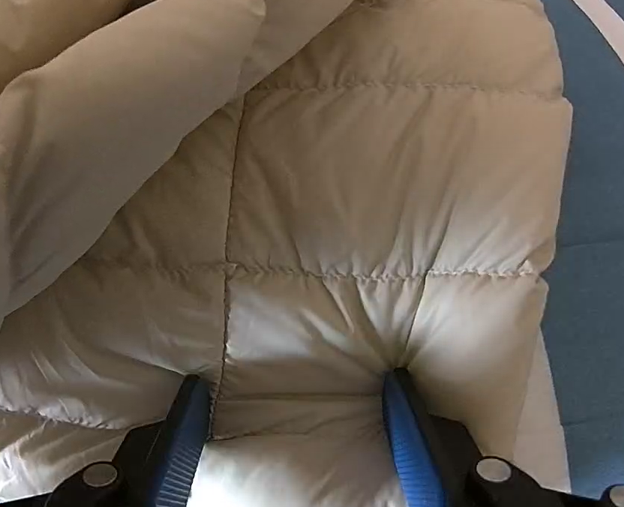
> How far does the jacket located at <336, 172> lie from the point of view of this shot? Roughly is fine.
Approx. 10cm
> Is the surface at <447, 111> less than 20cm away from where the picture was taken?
Yes
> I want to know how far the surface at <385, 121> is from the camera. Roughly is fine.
Approx. 10cm
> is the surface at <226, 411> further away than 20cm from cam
No
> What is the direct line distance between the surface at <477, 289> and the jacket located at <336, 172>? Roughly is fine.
Approx. 4cm
